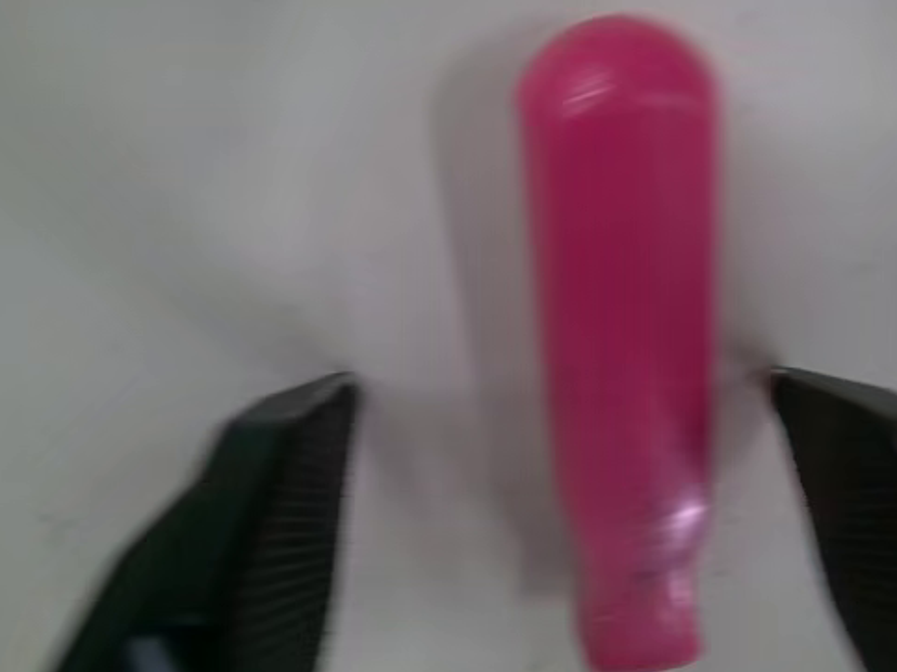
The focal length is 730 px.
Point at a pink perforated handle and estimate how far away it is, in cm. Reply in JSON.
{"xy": [617, 97], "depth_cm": 7.2}
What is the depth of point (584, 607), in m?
0.104
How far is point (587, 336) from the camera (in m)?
0.081
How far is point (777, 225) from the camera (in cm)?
8.8
